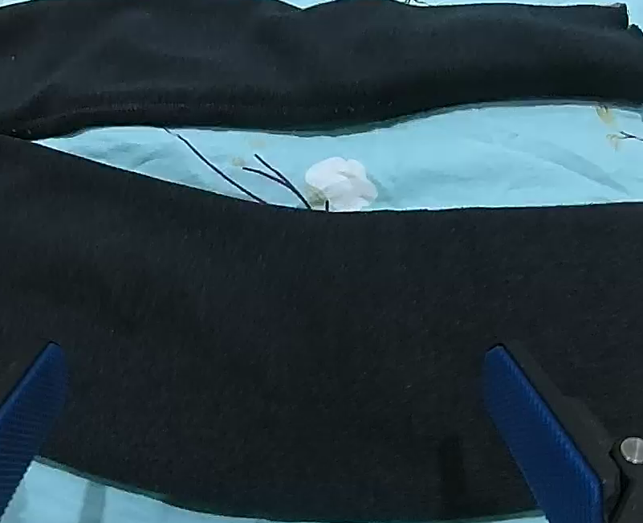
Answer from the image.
Question: how far away is the spot at (572, 437) from the camera in this shot
Answer: 7.9 cm

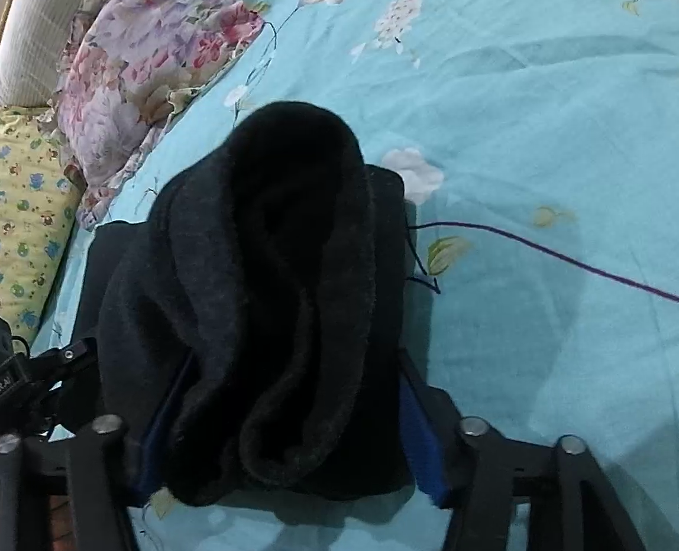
Question: how far away is the spot at (81, 93) from the camera in this shot
Answer: 41.0 cm

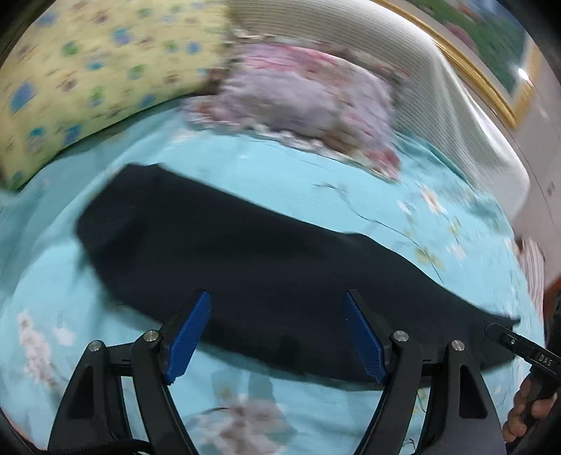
Question: how far away is the spot at (249, 387) from the camera in this shot
Answer: 14.0 cm

